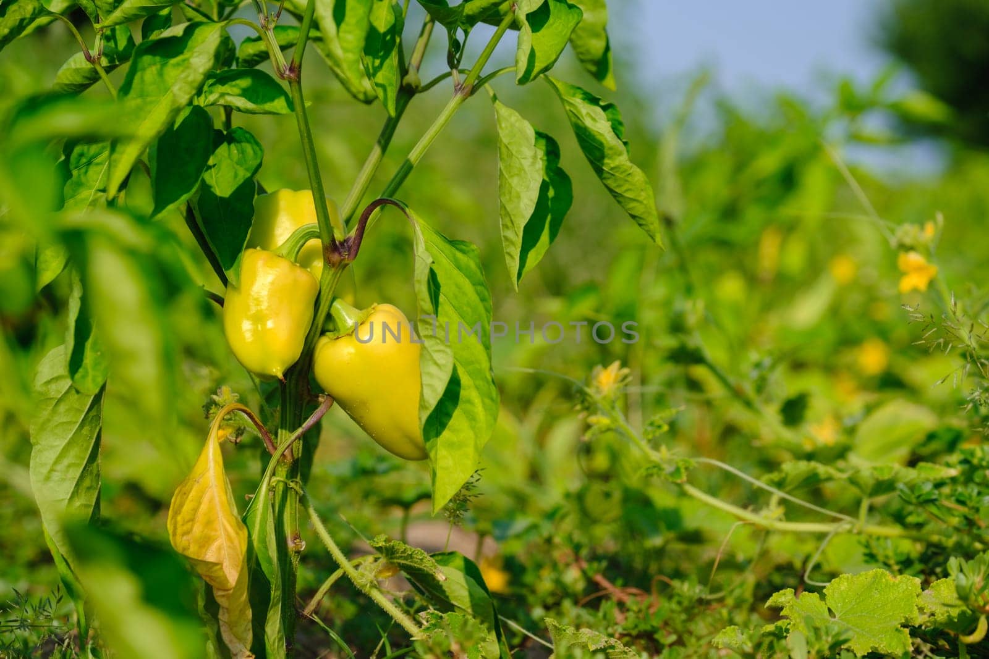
### What is the real-world size of the yellow bell pepper at <377, 377> at its longest in inches? Round it.
4

### How much distance separates the camera from the green stalk at <448, 109> in inches? Round it.
28

### dist the green stalk at <448, 109> to the yellow bell pepper at <377, 377> in inches? Round it.
6

